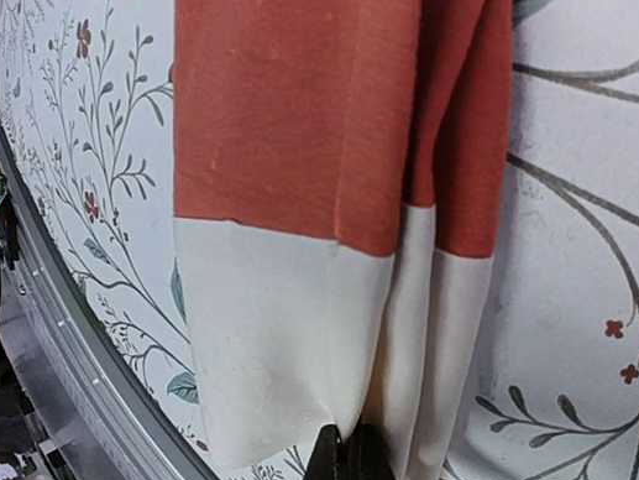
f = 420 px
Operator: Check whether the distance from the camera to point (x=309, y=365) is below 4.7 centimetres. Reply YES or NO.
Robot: NO
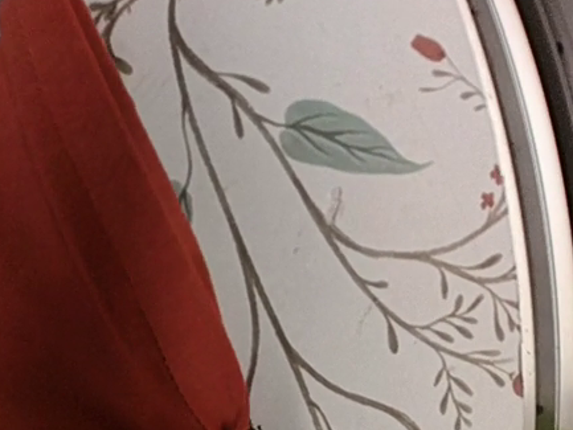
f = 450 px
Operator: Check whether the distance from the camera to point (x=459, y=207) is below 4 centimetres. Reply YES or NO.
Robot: NO
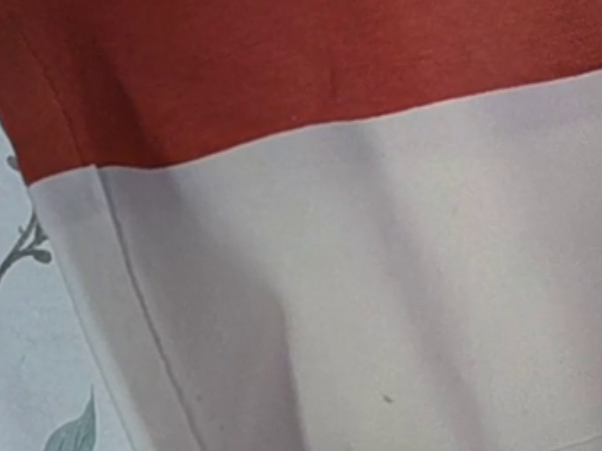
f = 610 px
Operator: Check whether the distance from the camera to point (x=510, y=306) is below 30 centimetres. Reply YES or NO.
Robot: YES
